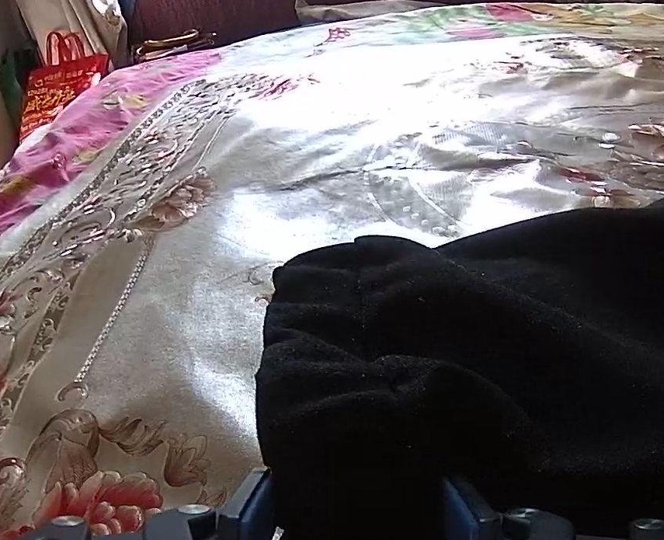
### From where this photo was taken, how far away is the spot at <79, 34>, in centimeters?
around 198.3 cm

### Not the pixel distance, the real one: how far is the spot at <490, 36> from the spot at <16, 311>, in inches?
around 32.5 in

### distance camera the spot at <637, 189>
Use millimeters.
around 352 mm

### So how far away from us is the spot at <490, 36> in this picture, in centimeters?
around 89.4 cm

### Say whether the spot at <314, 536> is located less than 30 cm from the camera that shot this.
yes

